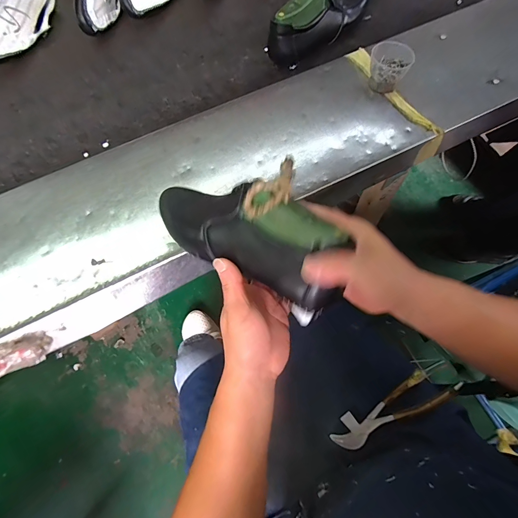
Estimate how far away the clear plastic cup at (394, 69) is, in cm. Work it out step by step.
Endpoints: (388, 40), (388, 92)
Real span ≈ 8.3 cm
Span in the image = 92 - 40 = 52 px
Focal length ≈ 320 px
Distance from the camera = focal length × real span / span in the image = 320 × 8.3 / 52 = 51.1 cm
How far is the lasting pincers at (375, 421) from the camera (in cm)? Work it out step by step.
Endpoints: (341, 447), (462, 382)
Real span ≈ 19.9 cm
Span in the image = √((462 - 341)² + (447 - 382)²) = 137 px
Distance from the camera = focal length × real span / span in the image = 320 × 19.9 / 137 = 46.5 cm
